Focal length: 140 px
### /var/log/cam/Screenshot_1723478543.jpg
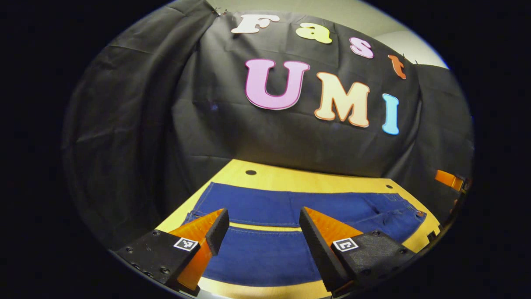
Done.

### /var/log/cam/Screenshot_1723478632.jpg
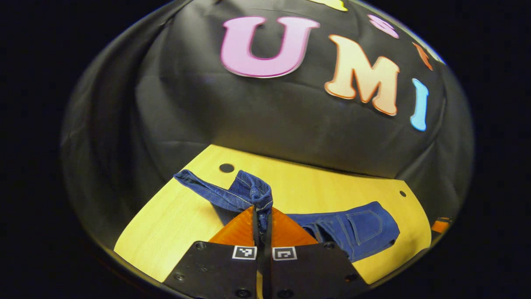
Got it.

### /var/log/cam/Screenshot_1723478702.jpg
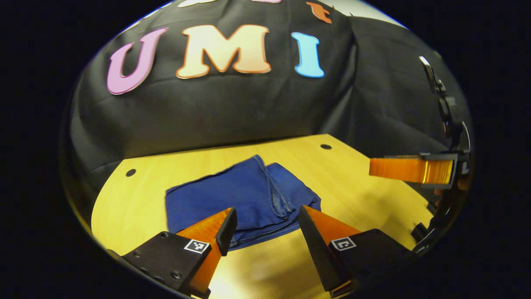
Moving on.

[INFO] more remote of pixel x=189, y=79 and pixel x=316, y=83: pixel x=316, y=83
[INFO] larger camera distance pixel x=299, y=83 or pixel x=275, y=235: pixel x=299, y=83
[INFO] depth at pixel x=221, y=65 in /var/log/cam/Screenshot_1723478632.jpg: 34.3 cm
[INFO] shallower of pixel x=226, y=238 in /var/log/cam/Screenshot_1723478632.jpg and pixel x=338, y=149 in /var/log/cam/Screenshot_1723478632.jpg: pixel x=226, y=238 in /var/log/cam/Screenshot_1723478632.jpg
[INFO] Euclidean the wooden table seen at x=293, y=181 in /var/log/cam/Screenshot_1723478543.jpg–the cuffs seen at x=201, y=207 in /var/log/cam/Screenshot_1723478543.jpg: 38.9 cm
